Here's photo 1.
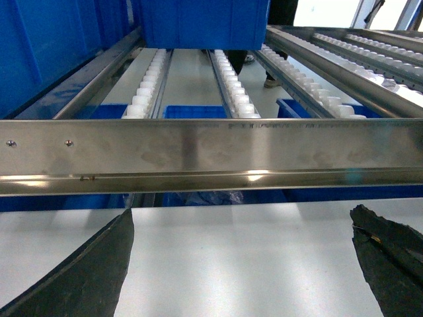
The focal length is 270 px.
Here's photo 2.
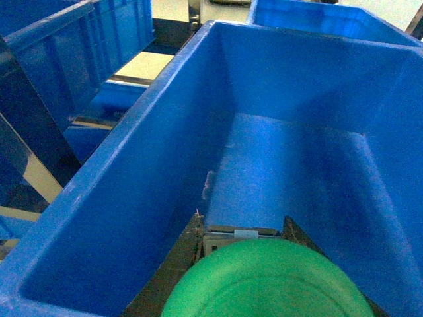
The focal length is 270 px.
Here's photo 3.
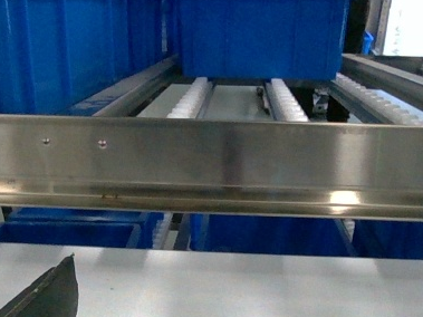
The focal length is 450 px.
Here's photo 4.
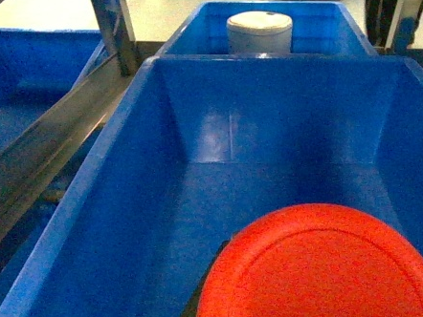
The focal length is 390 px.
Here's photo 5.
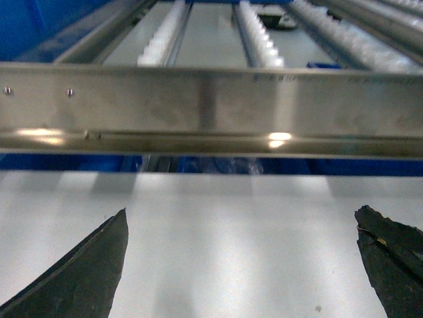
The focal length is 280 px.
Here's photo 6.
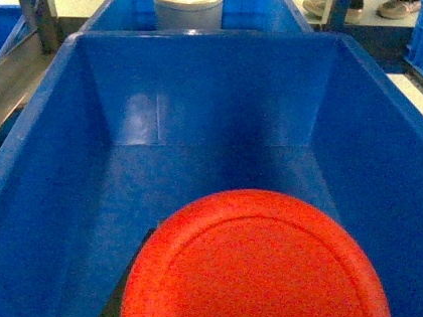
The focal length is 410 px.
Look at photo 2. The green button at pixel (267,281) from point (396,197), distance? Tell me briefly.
About 41.9 centimetres.
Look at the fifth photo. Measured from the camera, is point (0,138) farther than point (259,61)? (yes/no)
no
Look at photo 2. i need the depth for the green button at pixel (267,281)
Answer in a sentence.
Its depth is about 6.2 centimetres.
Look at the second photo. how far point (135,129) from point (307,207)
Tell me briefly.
Straight line: 27.8 centimetres.
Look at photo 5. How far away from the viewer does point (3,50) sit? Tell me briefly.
Around 28.6 centimetres.
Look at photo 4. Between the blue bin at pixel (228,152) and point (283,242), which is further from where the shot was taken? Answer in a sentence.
The blue bin at pixel (228,152) is deeper.
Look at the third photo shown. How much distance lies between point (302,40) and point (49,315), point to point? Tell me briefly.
Around 87.9 centimetres, point to point.
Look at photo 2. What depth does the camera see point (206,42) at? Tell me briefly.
Maybe 40.1 centimetres.
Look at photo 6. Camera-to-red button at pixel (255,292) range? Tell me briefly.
Approximately 6.2 centimetres.
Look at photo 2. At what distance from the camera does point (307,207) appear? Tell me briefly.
Approximately 38.3 centimetres.
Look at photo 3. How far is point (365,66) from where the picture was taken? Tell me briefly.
About 107.7 centimetres.
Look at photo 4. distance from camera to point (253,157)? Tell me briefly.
Roughly 59.8 centimetres.
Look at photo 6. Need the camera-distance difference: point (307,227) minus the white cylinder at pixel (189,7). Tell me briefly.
Roughly -73.5 centimetres.
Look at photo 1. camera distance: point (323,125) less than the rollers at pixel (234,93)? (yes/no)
yes
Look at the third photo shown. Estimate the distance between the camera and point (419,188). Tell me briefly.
Roughly 43.2 centimetres.
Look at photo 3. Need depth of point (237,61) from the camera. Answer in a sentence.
The depth is 92.3 centimetres.
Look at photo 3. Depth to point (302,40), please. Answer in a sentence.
The depth is 89.8 centimetres.
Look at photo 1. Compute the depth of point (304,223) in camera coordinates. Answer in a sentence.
The depth is 39.9 centimetres.
